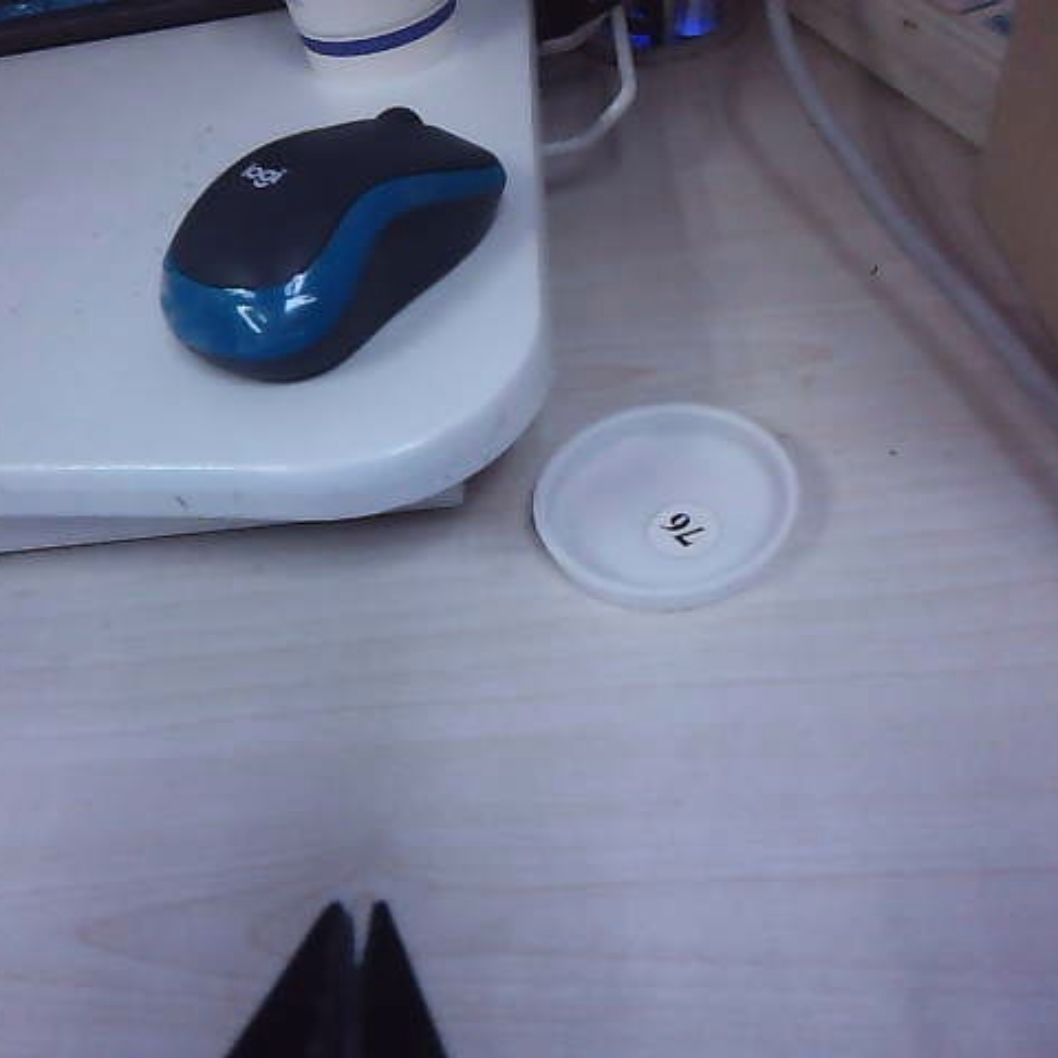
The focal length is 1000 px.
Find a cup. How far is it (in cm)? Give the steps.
Position in the image: (408, 42)
Edge pixels: (300, 37), (450, 37)
Size in pixels = 450 − 300 = 150 px
Actual size ≈ 5.0 cm
Depth = focal length × actual size ÷ size in pixels = 1000 × 5.0 ÷ 150 = 33.3 cm
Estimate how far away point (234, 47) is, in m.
0.38
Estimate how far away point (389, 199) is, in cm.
22.6
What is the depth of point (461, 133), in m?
0.30
